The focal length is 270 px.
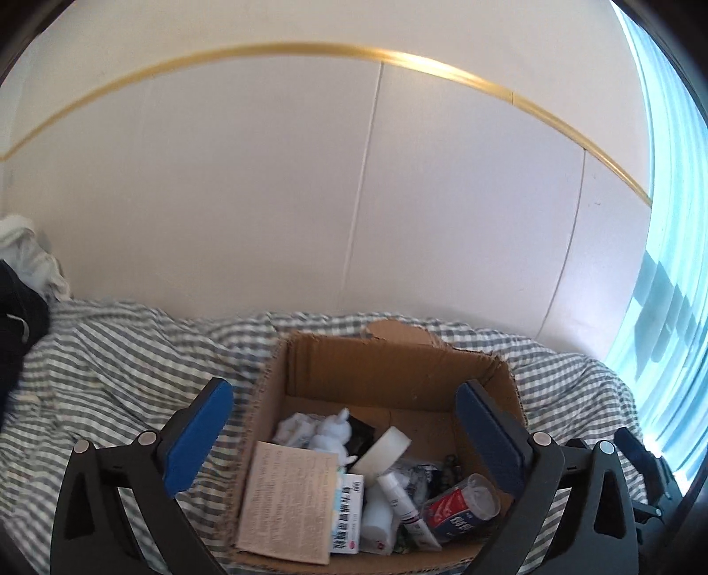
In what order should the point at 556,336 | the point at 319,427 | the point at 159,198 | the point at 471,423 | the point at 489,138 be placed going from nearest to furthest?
the point at 471,423 → the point at 319,427 → the point at 489,138 → the point at 159,198 → the point at 556,336

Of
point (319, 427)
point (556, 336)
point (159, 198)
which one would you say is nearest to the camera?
point (319, 427)

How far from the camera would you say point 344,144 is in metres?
0.327

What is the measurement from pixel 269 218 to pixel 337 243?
106 millimetres

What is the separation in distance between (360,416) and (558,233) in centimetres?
45.4

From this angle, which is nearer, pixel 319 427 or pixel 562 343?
pixel 319 427

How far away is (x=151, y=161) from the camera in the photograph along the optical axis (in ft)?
1.063

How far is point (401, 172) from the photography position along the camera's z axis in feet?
1.119

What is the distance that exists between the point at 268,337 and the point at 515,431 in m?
0.335

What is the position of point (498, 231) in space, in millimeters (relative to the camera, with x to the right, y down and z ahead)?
(240, -110, 368)

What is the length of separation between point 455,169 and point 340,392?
352 millimetres

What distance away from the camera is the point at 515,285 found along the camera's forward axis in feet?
1.323

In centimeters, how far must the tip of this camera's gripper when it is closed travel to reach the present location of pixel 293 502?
13.7

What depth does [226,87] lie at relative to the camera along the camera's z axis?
28.2 centimetres

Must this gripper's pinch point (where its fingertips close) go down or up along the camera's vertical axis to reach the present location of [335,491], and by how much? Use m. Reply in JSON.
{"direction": "down", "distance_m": 0.119}

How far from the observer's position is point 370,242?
38.4cm

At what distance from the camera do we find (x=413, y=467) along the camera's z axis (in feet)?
0.956

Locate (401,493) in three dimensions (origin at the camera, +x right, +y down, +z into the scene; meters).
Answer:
(0.058, 0.196, 0.226)

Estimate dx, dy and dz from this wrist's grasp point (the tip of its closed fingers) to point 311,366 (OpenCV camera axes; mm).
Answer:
(-38, 40, 180)

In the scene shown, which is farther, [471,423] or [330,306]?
[330,306]

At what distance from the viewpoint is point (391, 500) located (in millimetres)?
224

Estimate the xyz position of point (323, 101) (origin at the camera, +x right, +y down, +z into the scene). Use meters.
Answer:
(-0.030, -0.276, 0.300)

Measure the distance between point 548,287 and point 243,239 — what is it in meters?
0.534

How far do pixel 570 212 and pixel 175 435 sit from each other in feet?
1.865

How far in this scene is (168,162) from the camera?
328 millimetres

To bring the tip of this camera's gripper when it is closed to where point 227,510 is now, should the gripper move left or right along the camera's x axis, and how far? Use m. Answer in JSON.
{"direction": "left", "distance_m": 0.088}
